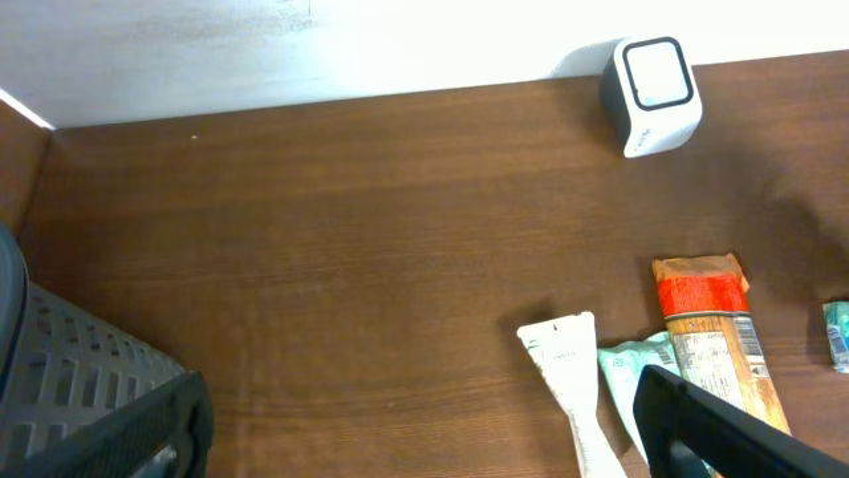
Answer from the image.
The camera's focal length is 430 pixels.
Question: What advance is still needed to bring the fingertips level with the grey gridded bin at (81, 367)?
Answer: Moving straight along its axis, the tool tip reaches the level of the grey gridded bin after 5.6 inches.

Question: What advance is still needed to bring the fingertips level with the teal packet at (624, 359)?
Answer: Moving straight along its axis, the tool tip reaches the level of the teal packet at (624, 359) after 10.4 inches.

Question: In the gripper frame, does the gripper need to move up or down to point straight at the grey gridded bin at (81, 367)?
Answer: In the end effector's frame, pointing straight at the grey gridded bin at (81, 367) requires the gripper to move down.

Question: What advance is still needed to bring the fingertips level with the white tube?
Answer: Moving straight along its axis, the tool tip reaches the level of the white tube after 10.9 inches.

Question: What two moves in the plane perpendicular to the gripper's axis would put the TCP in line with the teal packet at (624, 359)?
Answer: The alignment correction needed for the teal packet at (624, 359) in the gripper's frame is 7.8 inches to the right and 8.9 inches down.

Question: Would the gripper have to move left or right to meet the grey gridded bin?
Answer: From the hand's current position, the grey gridded bin is to the left.

